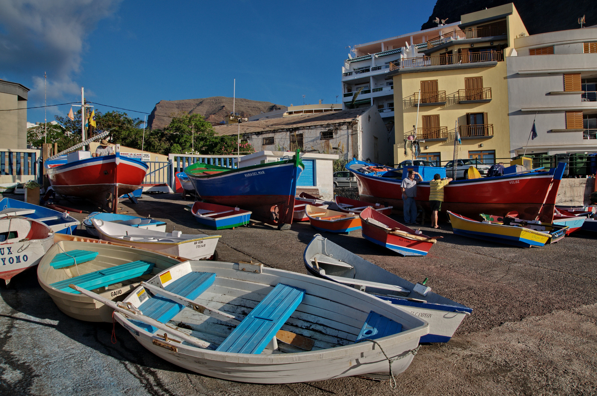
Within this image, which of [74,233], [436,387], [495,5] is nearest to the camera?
[436,387]

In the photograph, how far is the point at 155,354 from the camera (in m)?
2.85

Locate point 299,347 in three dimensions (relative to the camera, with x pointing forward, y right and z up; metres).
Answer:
(2.77, 0.01, -1.37)

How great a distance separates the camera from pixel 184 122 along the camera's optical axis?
28.3m

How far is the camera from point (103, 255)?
4824 millimetres

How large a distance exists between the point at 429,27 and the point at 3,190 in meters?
78.8

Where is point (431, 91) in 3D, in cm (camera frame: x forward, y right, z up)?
(2439, 1071, 858)

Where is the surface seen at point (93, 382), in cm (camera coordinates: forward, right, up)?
(260, -176, -159)

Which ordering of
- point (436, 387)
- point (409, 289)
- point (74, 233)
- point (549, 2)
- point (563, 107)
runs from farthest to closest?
point (549, 2) → point (563, 107) → point (74, 233) → point (409, 289) → point (436, 387)

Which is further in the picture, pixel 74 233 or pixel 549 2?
pixel 549 2

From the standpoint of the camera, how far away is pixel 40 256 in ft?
15.7

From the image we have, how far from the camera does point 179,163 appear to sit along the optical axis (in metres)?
20.0

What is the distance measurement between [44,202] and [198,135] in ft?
53.2

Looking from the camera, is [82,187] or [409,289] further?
[82,187]

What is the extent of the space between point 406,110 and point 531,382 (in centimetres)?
2483

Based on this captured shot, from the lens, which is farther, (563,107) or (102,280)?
(563,107)

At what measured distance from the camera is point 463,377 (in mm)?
2646

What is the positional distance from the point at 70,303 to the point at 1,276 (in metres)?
2.24

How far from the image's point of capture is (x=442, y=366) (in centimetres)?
278

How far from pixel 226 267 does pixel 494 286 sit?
4.18m

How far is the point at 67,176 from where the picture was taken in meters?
10.5

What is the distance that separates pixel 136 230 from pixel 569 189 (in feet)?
62.6

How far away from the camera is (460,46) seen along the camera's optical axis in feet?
86.3
